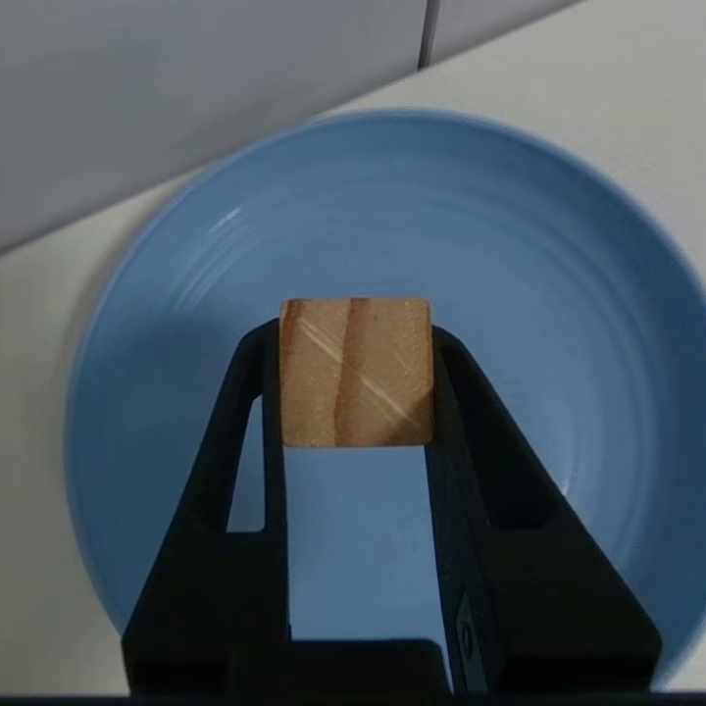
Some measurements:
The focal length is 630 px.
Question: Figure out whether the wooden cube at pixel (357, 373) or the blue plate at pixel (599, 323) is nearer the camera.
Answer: It looks like the wooden cube is nearer.

